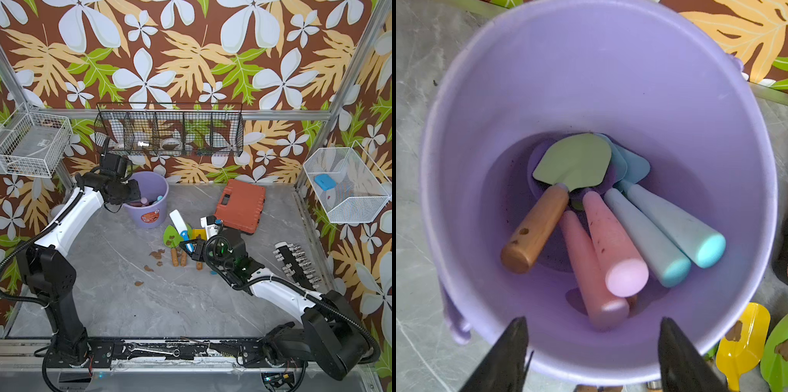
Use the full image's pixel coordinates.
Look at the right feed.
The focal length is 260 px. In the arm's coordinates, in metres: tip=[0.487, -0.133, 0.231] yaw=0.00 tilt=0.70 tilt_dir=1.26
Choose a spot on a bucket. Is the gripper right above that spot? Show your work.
Bucket: pixel (463, 120)
Spot straight below the gripper: (546, 271)
Error right in the image ≈ -0.061 m
Error up in the image ≈ 0.094 m
Image right, in the arm's axes = (cos(yaw), sin(yaw)) = (cos(0.00), sin(0.00)) = (1.000, 0.000)
Image up, in the arm's axes = (-sin(yaw), cos(yaw)) = (0.000, 1.000)
Move = error right · image right + error up · image up = -0.061 · (1.000, 0.000) + 0.094 · (0.000, 1.000) = (-0.061, 0.094) m
New position = tip + move = (0.487, -0.133) + (-0.061, 0.094) = (0.426, -0.039) m
Distance to move = √((-0.061)² + 0.094²) = 0.112 m
Lined up (within 0.02 m)? 0.112 ≥ 0.02, so no
